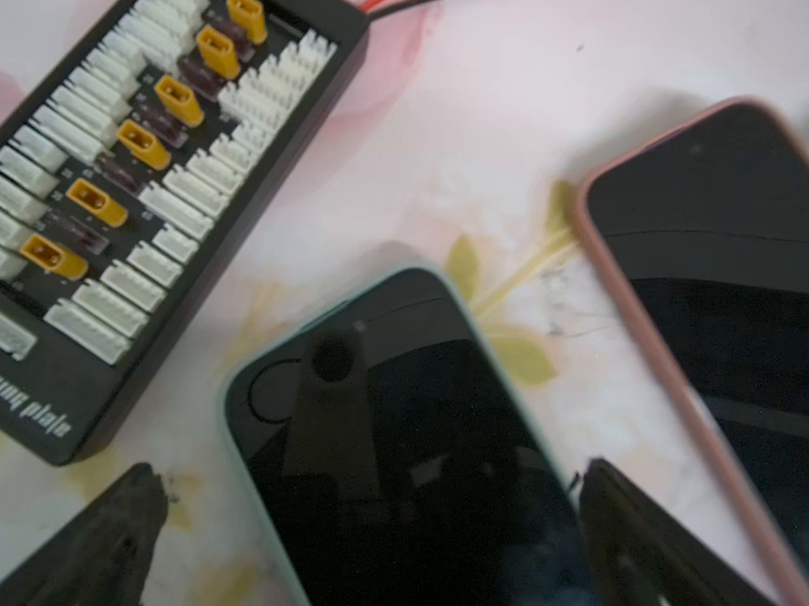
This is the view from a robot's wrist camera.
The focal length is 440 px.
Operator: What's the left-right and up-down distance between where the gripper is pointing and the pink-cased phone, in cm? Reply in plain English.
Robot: For the TCP to aim directly at the pink-cased phone, the required in-plane correction is 12.1 centimetres to the right and 5.2 centimetres down.
